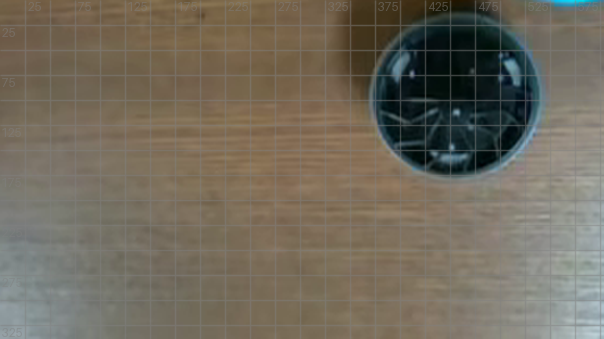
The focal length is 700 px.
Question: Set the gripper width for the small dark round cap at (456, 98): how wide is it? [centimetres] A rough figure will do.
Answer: roughly 5 centimetres

